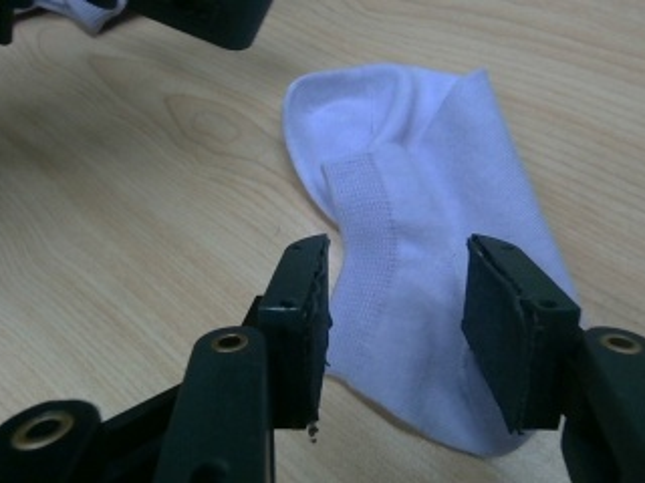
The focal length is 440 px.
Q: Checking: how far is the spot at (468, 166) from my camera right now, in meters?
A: 0.139 m.
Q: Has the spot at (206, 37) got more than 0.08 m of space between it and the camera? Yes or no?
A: Yes.
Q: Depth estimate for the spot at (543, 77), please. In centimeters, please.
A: 16.8 cm.
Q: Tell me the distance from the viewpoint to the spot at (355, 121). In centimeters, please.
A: 16.7 cm.
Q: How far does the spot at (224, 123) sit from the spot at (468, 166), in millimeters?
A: 101 mm.
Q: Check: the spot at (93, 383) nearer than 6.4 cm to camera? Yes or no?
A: No.
